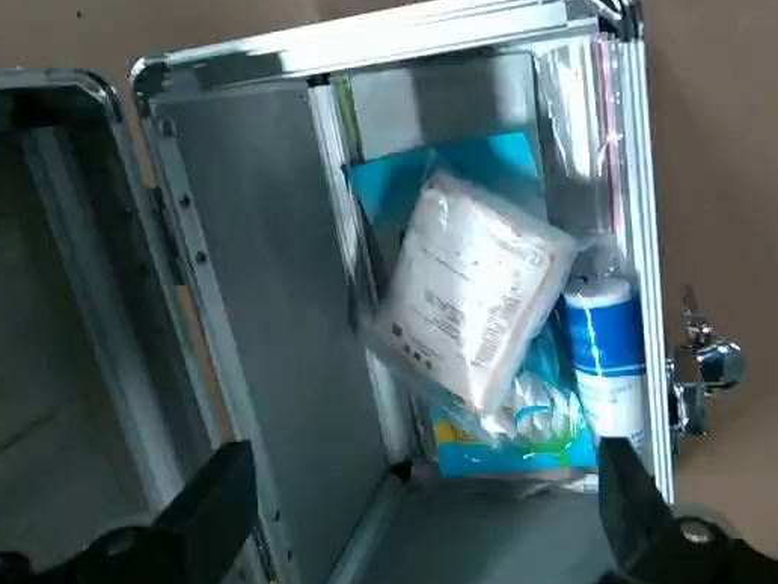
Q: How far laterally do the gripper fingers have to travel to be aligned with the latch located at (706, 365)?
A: Maybe 0.087 metres right.
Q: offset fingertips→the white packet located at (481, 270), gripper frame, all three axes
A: The white packet located at (481, 270) is 0.016 metres right, 0.028 metres up and 0.112 metres forward.
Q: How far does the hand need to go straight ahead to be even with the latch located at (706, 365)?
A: Approx. 0.035 metres.
